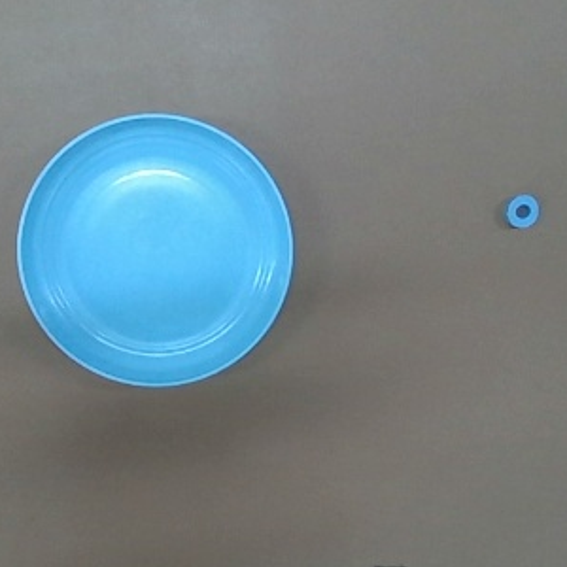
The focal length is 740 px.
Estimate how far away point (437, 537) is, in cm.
61.3
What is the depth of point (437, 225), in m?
0.56
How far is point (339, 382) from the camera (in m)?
0.58
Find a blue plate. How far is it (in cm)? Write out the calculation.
Position in the image: (154, 233)
Edge pixels: (59, 154), (251, 346)
Apparent size = sqrt((251 - 59)^2 + (346 - 154)^2) = 272 px
Real size ≈ 19.7 cm
Depth = focal length * real size / apparent size = 740 * 19.7 / 272 = 53.6 cm
